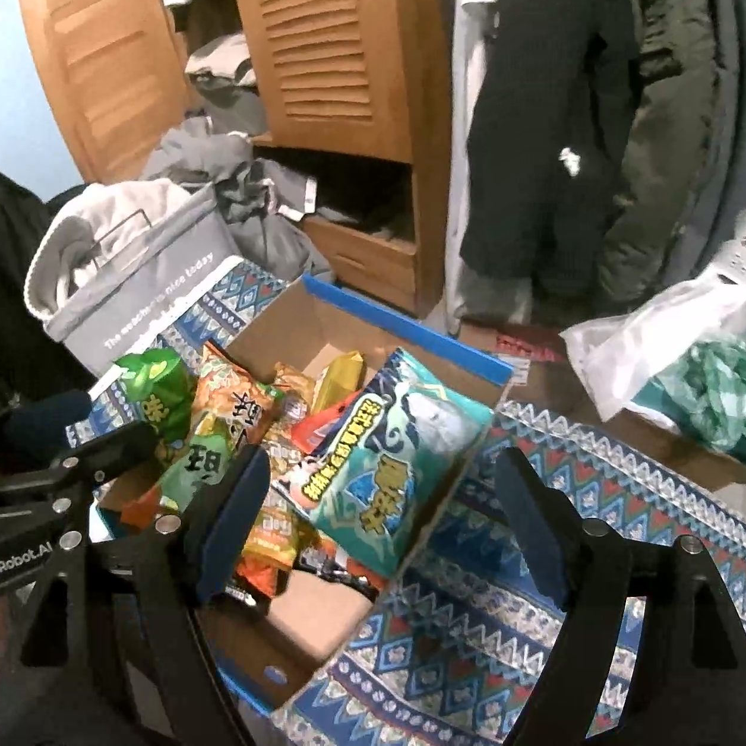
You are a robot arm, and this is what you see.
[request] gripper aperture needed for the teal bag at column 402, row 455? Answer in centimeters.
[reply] Maybe 9.0 centimeters.
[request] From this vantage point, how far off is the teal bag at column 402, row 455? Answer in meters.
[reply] I'd estimate 0.247 meters.
